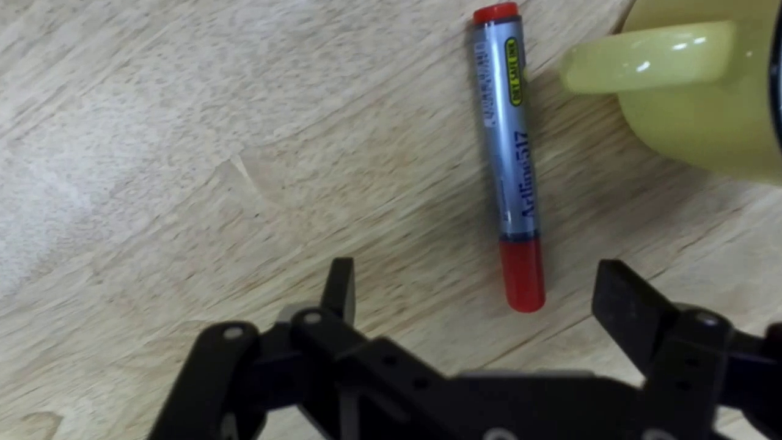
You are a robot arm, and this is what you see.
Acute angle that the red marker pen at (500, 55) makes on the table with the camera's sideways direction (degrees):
79
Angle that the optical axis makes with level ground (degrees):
74
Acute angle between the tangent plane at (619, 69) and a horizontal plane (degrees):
53
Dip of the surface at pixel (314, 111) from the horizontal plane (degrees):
0
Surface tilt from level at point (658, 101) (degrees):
85
